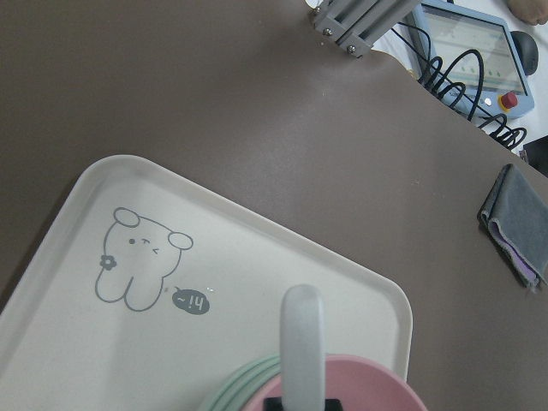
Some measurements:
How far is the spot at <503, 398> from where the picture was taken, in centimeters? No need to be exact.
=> 42 centimeters
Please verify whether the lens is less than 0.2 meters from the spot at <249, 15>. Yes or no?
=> no
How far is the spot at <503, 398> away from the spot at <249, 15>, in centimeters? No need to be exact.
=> 48 centimeters
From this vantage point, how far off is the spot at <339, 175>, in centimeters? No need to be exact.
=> 39 centimeters
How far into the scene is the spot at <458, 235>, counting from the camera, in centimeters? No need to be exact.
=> 46 centimeters
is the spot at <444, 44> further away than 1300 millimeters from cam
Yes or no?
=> no
